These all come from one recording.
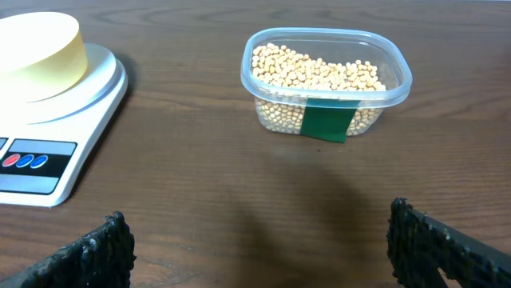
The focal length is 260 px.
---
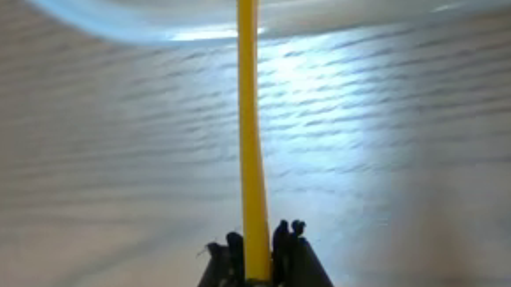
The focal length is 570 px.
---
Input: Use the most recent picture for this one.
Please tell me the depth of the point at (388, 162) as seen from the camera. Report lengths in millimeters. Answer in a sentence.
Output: The point at (388, 162) has a depth from the camera of 220 mm.
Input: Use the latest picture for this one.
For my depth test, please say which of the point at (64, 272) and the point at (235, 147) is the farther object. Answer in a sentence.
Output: Of the point at (64, 272) and the point at (235, 147), the camera is farther from the point at (64, 272).
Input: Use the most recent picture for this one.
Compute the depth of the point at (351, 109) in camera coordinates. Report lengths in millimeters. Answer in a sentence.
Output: The camera sees the point at (351, 109) at a depth of 206 mm.
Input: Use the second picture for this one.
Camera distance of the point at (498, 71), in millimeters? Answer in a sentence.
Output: From the lens, the point at (498, 71) is about 188 mm away.
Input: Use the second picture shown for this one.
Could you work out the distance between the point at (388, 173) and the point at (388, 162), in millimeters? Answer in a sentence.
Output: From the point at (388, 173) to the point at (388, 162) it is 5 mm.
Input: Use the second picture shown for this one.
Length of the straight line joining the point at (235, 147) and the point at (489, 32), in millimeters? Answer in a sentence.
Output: Between the point at (235, 147) and the point at (489, 32), the distance is 101 mm.
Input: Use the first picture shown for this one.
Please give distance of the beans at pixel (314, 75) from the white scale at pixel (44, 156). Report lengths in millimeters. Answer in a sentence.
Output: Measured point to point, the beans at pixel (314, 75) and the white scale at pixel (44, 156) are 278 mm apart.
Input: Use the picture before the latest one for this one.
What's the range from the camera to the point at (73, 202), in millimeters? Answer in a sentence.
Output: The distance between the lens and the point at (73, 202) is 236 mm.
